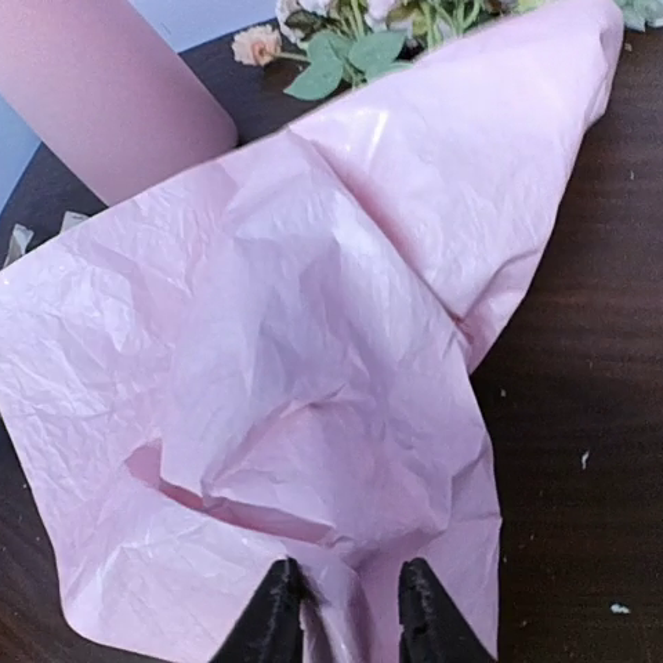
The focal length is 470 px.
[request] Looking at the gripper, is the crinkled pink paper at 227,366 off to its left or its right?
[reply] I'm going with left.
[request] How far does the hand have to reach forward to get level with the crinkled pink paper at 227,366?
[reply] Around 52 millimetres forward.
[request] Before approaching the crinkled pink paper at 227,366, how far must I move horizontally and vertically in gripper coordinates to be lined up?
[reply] It's 34 millimetres left and 25 millimetres up.
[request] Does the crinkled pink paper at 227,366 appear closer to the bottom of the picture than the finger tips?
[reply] No.
